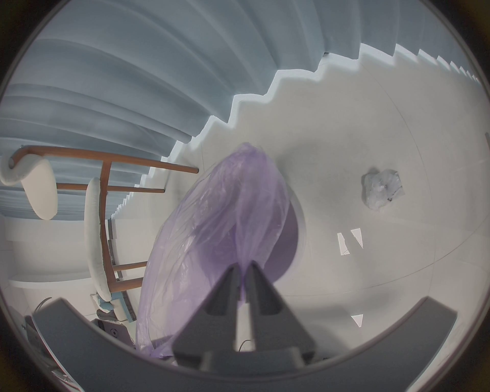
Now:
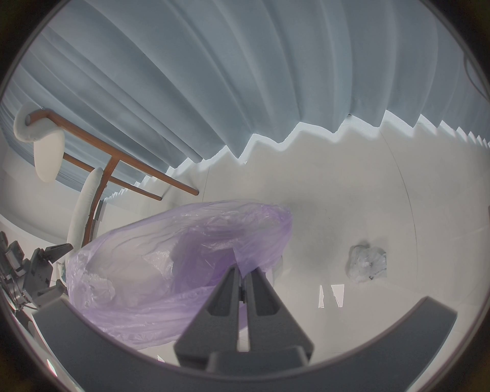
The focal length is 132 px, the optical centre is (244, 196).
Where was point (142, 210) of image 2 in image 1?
[150, 211]
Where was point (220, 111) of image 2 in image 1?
[195, 81]
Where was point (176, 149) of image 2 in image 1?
[163, 136]
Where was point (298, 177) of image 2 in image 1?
[292, 122]
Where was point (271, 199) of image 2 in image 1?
[272, 151]
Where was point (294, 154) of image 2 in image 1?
[281, 103]
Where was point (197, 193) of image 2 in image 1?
[197, 170]
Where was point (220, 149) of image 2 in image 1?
[207, 121]
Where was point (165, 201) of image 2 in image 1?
[169, 192]
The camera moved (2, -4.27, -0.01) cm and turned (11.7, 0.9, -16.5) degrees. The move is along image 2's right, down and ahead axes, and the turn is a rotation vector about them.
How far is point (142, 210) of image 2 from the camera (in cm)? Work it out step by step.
Same point in image 1: (150, 211)
Lens distortion: too large to triangulate
Depth by eye ≈ 86.8 cm
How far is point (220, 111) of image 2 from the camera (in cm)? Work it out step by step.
Same point in image 1: (195, 81)
Lens distortion: too large to triangulate
Depth by eye ≈ 40.3 cm
